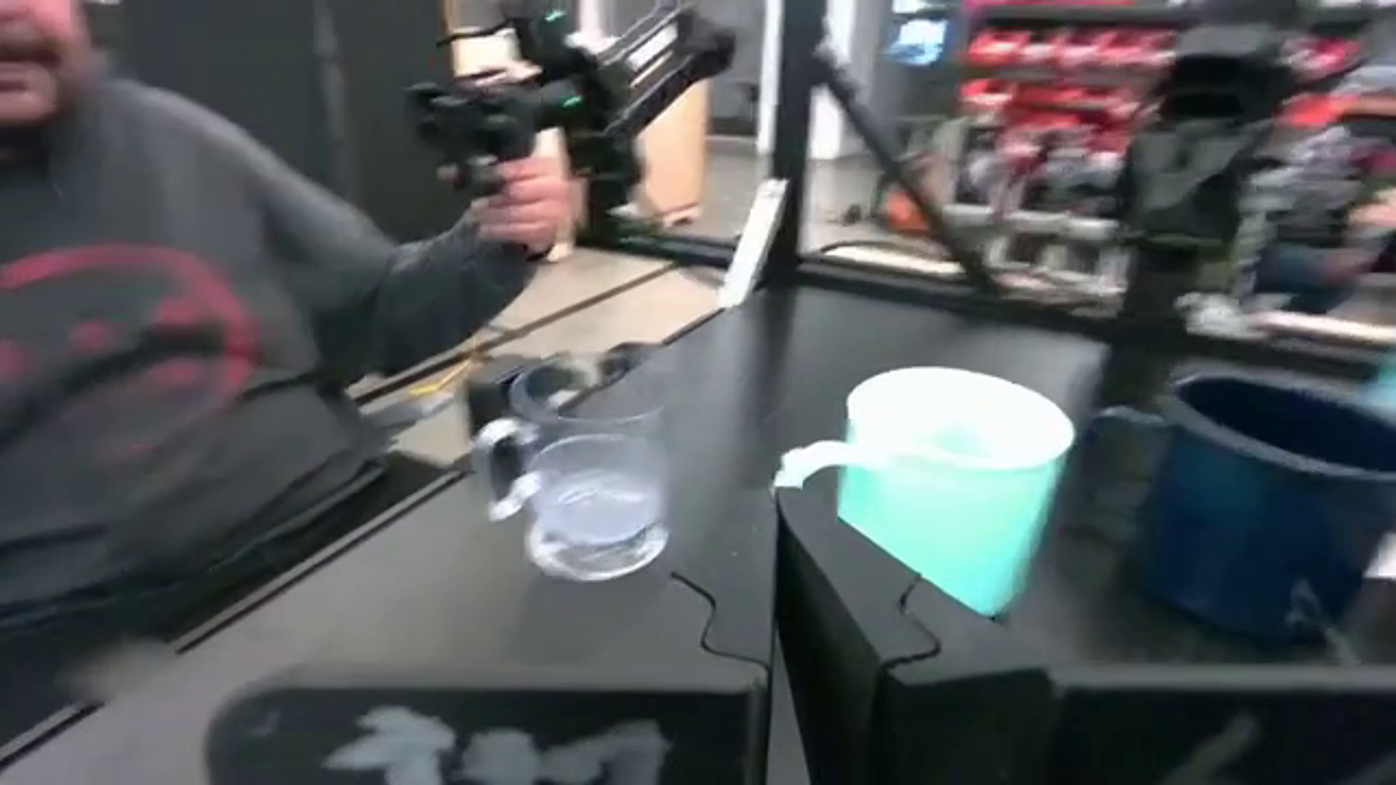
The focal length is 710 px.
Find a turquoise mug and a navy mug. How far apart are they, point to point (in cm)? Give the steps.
Turquoise mug: pixel (947, 456), depth: about 27.3 cm
Navy mug: pixel (1268, 520), depth: about 28.7 cm
Gap across the image: about 14.1 cm
Depth gap = 28.7 - 27.3 = 1.4 cm
Distance = sqrt(gap across the image^2 + depth gap^2) = sqrt(14.1^2 + 1.4^2) = 14.2 cm
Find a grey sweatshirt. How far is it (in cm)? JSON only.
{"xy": [210, 295], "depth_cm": 63.1}
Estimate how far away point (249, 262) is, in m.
0.674
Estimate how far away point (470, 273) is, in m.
0.795
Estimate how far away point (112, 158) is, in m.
0.562
